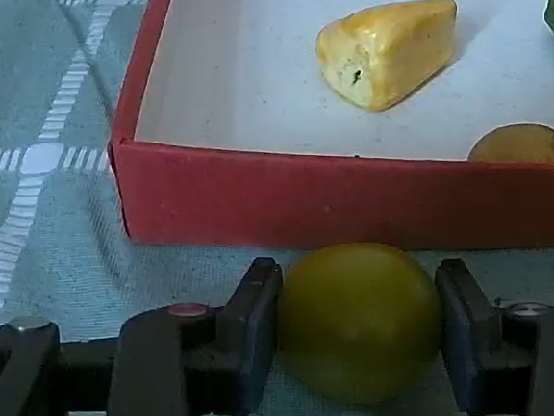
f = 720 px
Set the gripper width for the yellow chunk at pixel 377,56: how wide is it? Report lengths in centimeters.
~3.1 cm
Length of the yellow chunk at pixel 377,56 (longest side)? Report lengths in centimeters.
~4.8 cm
Which sits closer to the camera, the yellow-green fruit at pixel 356,307 or the yellow chunk at pixel 377,56, in this frame?
The yellow-green fruit
